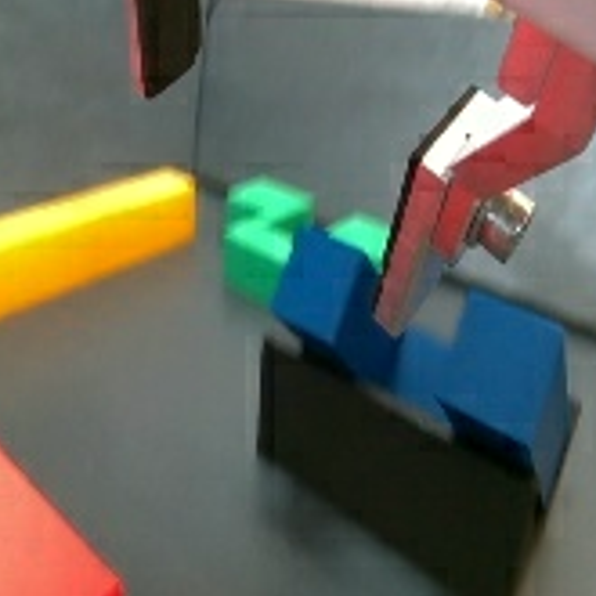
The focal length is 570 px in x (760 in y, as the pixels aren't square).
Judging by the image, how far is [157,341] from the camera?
34.9 cm

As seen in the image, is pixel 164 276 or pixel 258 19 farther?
pixel 258 19

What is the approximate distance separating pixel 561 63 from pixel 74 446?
0.245 metres

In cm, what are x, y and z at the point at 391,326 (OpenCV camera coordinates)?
(2.0, 0.5, 12.9)

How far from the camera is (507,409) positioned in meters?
0.182

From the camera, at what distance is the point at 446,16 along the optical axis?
0.532 meters

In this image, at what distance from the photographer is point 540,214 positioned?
0.443m

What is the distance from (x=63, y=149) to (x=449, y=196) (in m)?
0.453

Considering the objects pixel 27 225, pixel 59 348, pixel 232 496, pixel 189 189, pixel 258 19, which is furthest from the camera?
pixel 258 19

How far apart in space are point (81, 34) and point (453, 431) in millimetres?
469

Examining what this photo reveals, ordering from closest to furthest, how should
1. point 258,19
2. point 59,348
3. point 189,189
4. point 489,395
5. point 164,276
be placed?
point 489,395, point 59,348, point 164,276, point 189,189, point 258,19

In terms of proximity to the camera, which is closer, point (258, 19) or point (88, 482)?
point (88, 482)

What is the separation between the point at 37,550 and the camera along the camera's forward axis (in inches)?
5.76

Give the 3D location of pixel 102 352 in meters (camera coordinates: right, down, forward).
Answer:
(-0.118, 0.025, 0.332)

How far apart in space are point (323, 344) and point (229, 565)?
0.249ft

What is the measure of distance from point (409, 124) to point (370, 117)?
1.54 inches

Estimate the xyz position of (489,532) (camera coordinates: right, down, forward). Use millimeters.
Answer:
(69, 64, 215)

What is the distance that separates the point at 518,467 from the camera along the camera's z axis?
20.7cm

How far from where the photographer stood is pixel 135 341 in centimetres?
34.4

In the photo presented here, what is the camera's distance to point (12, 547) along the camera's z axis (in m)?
0.146

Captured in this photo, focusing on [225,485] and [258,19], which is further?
[258,19]

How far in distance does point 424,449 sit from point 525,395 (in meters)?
0.052

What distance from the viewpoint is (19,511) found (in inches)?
6.14
